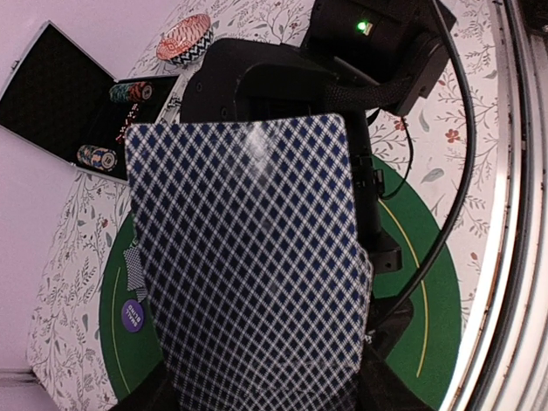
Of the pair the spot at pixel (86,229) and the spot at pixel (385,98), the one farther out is the spot at pixel (86,229).
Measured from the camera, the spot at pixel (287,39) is forty-three centimetres away.
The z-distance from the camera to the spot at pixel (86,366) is thirty-eight centimetres.
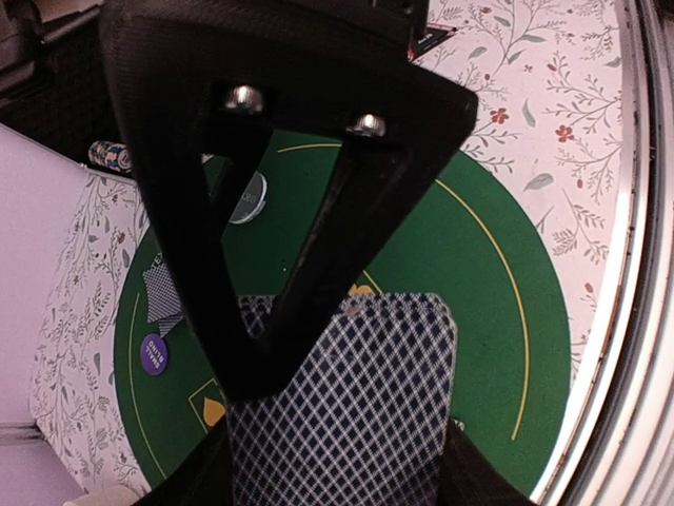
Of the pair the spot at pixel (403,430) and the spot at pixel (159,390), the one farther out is the spot at pixel (159,390).
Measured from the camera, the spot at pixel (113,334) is thirty-nine centimetres away.
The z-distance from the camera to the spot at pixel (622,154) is twenty-four centimetres.
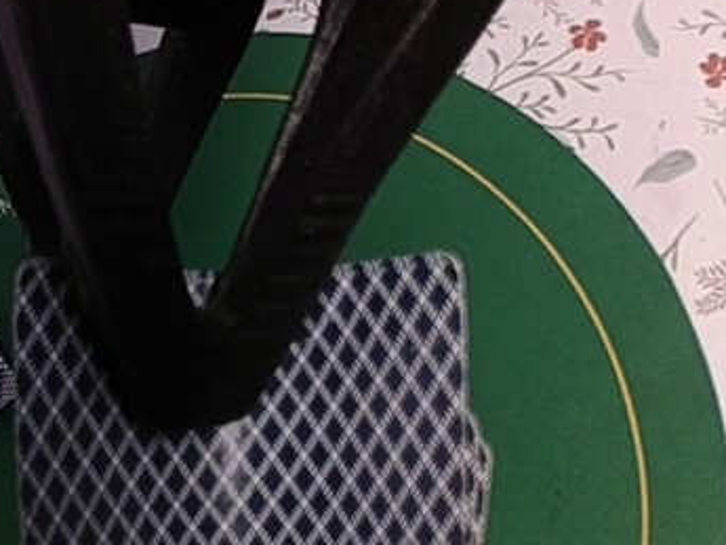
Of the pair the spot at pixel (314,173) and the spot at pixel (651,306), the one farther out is the spot at pixel (651,306).
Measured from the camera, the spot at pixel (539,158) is thirty centimetres away.
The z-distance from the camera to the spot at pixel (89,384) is eight centimetres.
